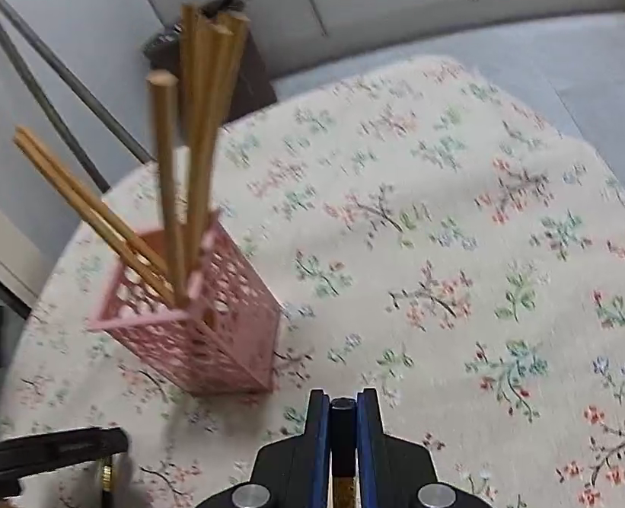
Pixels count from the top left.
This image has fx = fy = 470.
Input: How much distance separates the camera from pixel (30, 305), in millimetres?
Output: 525 mm.
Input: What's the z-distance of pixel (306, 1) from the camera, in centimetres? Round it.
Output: 109 cm.
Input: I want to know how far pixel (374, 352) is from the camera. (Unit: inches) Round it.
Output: 11 in.
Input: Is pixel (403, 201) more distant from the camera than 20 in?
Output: No.
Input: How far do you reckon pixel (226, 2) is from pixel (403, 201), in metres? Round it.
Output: 0.95 m.
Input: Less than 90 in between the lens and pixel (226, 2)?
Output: Yes.
